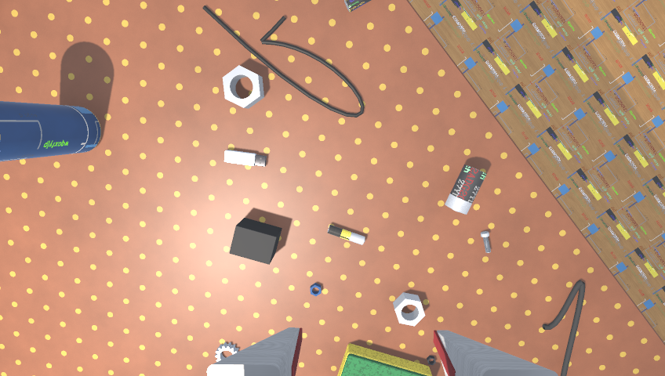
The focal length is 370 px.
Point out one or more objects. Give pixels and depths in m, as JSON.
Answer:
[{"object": "USB stick", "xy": [245, 158], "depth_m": 0.415}, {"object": "battery", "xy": [346, 234], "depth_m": 0.425}, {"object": "block", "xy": [255, 240], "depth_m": 0.404}, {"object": "nut", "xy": [315, 292], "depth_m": 0.447}, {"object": "bolt", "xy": [485, 240], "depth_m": 0.424}]

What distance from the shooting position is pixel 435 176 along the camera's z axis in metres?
0.420

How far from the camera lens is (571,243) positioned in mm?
428

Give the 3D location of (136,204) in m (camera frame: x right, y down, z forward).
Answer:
(-0.236, 0.020, 0.439)

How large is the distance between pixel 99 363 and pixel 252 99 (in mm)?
400

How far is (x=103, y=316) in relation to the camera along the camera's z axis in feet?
1.528

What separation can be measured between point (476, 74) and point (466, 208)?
96.2cm

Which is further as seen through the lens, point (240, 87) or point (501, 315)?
point (501, 315)

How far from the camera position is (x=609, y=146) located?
1.235 metres

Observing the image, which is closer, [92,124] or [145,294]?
[92,124]

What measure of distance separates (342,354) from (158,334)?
23.7cm

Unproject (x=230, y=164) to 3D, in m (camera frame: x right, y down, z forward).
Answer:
(-0.118, -0.028, 0.426)

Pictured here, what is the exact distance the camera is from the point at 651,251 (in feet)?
4.240

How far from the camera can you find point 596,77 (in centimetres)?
119.9

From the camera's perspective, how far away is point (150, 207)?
0.439 m

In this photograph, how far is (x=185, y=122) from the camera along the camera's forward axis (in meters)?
0.419

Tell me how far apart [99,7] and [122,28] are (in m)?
0.033
